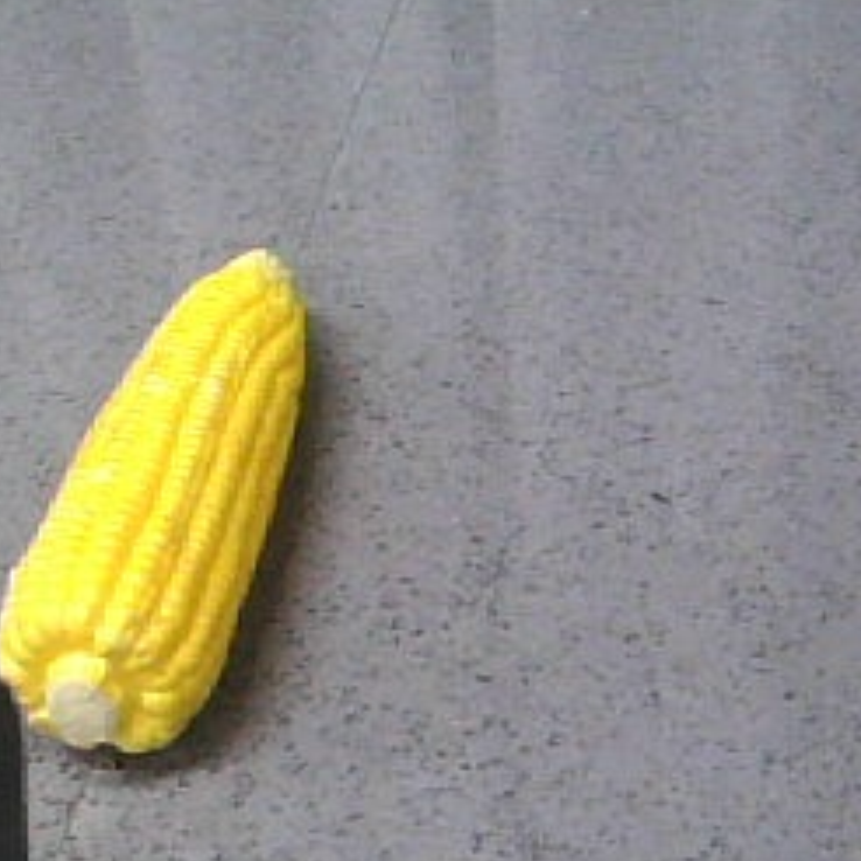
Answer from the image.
**Question:** Is the corn's width bigger than 8 centimeters?
A: Yes B: No
**Answer:** B: No

**Question:** From this vantage point, how far off is the corn?
A: 36.2 centimeters B: 17.3 centimeters
**Answer:** A: 36.2 centimeters

